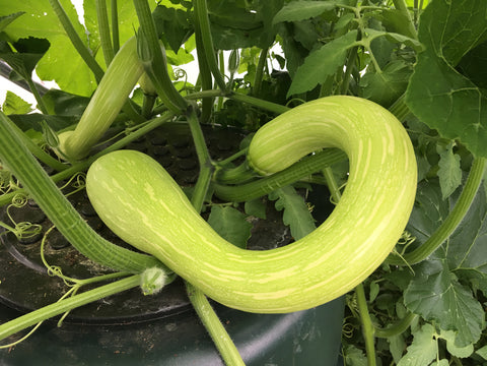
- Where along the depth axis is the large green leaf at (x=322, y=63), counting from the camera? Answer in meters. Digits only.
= 0.777
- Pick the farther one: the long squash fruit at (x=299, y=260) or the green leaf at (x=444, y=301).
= green leaf
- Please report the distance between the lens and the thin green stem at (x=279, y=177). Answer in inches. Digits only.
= 36.0
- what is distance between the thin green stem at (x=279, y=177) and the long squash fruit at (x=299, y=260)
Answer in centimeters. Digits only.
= 18.2
